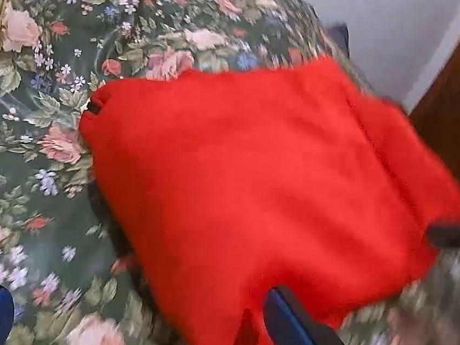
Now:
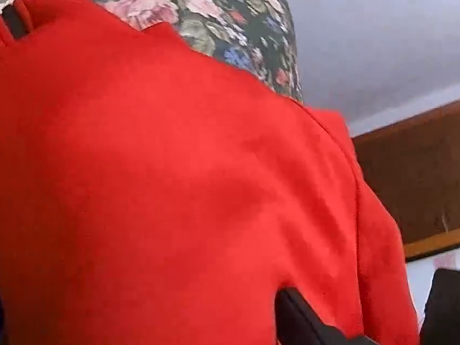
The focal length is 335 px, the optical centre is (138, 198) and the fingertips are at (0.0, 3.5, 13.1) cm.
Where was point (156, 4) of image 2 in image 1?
[177, 58]
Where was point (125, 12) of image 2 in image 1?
[160, 73]
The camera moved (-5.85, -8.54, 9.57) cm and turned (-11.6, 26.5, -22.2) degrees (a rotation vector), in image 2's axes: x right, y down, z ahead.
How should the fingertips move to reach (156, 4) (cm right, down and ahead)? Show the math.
Match in image 1: (177, 58)
Lens distortion: too large to triangulate
Depth ≈ 25.0 cm
Right of the camera ≈ 1.6 cm
Down from the camera ≈ -16.4 cm
From the fingertips = (right, down, depth) − fingertips = (1.6, -16.4, 25.0) − (0.0, 3.5, 13.1) = (1.6, -19.9, 11.9) cm
Between the fingers? no
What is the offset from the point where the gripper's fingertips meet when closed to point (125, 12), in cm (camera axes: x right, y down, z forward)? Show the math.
Match in image 1: (160, 73)
Lens distortion: too large to triangulate
Depth ≈ 23.9 cm
Right of the camera ≈ -1.0 cm
Down from the camera ≈ -14.9 cm
From the fingertips = (right, down, depth) − fingertips = (-1.0, -14.9, 23.9) − (0.0, 3.5, 13.1) = (-1.0, -18.4, 10.8) cm
Between the fingers? no
